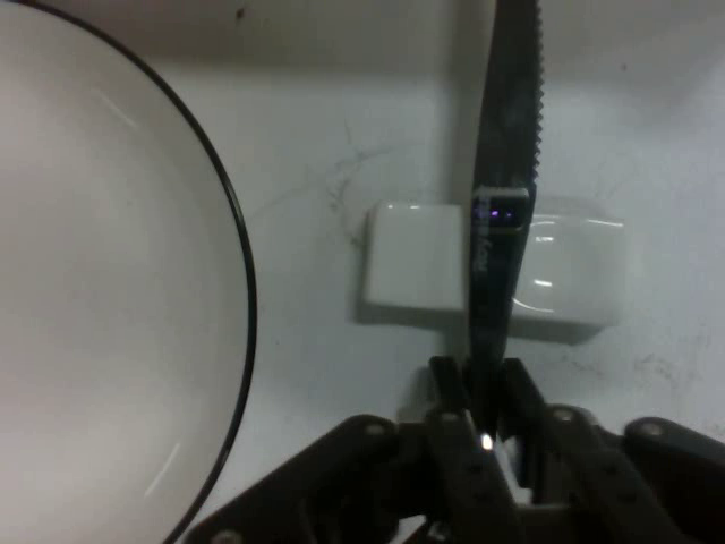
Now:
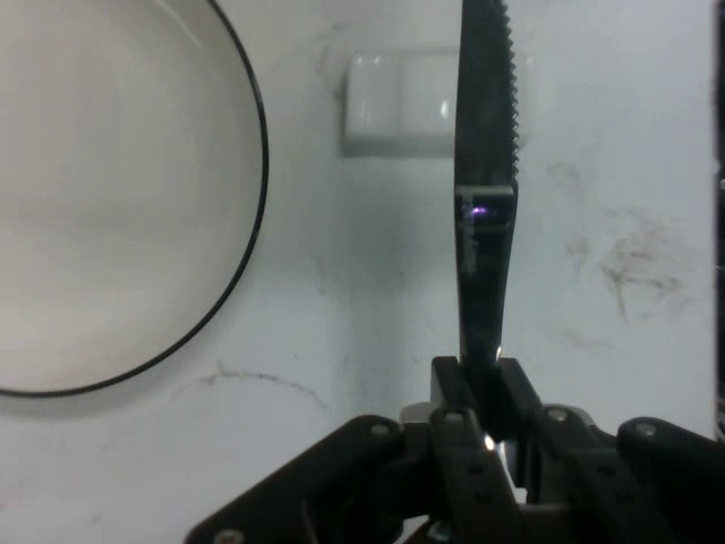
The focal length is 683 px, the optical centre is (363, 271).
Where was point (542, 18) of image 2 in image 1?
[629, 164]
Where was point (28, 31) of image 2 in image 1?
out of view
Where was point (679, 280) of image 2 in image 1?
out of view
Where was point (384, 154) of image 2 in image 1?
[413, 322]
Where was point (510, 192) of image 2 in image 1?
moved
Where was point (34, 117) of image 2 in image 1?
out of view
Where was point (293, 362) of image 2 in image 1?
out of view
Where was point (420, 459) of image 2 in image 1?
moved
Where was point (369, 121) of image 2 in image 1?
[398, 287]
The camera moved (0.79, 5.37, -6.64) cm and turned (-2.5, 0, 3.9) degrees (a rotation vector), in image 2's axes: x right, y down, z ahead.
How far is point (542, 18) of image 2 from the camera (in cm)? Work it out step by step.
Same point in image 1: (629, 164)
Lens distortion: small
Corrected for the turn = (629, 164) rotated by (2.5, 0, -3.9) degrees = (622, 115)
Shift in y = 115 - 18 = 97 px
Pixels from centre = 115 - 271 = -156 px
Depth = (focal length * move down - pixels from centre * move ahead) / shift = (683 * 5.37 - (-156) * (-6.64)) / 97 = (3667.71 - 1035.84) / 97 = 2631.87 / 97 = 27.1 cm
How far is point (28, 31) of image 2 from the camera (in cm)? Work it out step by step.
Same point in image 1: out of view, so can't triangulate
Estimated depth ~ 28.2 cm
